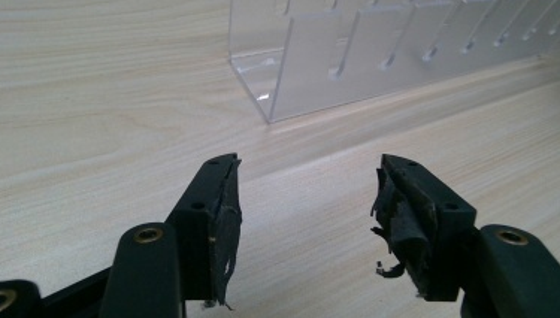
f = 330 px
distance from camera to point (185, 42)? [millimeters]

234

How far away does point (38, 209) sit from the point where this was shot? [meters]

0.145

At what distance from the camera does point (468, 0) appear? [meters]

0.188

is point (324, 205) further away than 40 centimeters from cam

no

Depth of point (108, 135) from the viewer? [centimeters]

17.6

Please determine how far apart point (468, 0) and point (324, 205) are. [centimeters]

14.5

